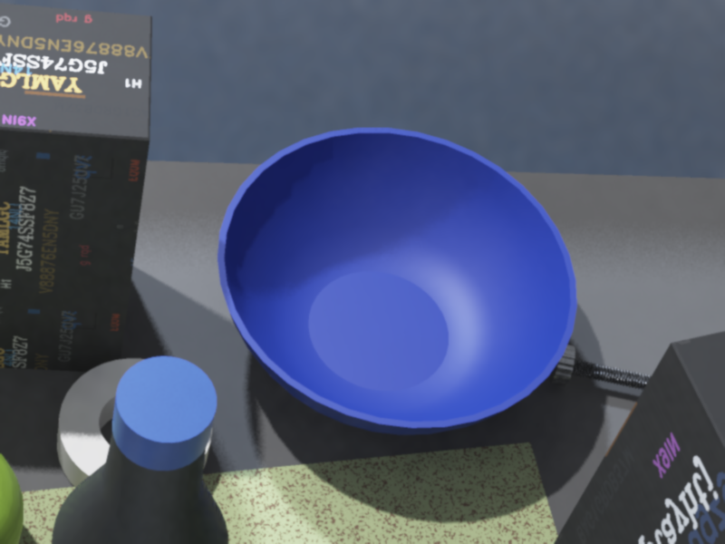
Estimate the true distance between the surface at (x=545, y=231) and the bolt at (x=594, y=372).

7 cm

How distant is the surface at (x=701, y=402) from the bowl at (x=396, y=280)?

28 cm

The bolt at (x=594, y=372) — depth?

84 cm

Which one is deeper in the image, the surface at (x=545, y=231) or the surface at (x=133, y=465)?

The surface at (x=545, y=231)

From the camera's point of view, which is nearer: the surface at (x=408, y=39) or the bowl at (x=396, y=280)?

The bowl at (x=396, y=280)

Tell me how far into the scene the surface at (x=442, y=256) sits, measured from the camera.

87 cm

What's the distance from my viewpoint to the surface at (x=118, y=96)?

68 cm

